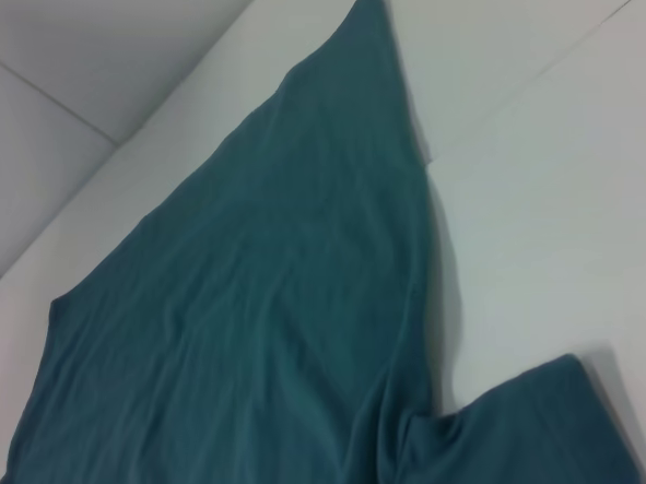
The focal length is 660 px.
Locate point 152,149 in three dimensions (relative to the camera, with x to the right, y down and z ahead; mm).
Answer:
(-236, -129, 926)

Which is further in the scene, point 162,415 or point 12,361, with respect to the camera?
point 12,361

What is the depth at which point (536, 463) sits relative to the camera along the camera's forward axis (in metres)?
0.25

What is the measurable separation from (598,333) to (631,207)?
0.06 meters

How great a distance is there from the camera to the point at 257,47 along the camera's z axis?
0.81 m

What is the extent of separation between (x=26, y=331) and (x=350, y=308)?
0.68 metres

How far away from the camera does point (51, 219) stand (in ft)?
3.82

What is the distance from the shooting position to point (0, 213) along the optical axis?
114.3cm

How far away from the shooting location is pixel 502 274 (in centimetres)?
30.4

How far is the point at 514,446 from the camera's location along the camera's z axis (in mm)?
258

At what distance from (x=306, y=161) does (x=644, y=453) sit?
0.35 meters

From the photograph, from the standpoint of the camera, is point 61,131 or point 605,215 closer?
point 605,215

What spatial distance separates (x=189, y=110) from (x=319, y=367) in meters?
0.59

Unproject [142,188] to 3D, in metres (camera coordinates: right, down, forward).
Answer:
(-0.230, -0.068, 0.852)

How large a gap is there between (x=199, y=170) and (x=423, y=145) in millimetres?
358

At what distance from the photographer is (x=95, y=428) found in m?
0.56

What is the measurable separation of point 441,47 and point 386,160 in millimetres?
96

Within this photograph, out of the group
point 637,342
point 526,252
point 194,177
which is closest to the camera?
point 637,342

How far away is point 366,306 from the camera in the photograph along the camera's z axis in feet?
1.19

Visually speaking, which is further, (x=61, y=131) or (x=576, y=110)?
(x=61, y=131)

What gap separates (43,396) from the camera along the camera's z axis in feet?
2.30

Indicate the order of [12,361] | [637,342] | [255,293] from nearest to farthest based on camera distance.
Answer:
1. [637,342]
2. [255,293]
3. [12,361]

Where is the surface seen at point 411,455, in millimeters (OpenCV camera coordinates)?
(39, 93, 288)
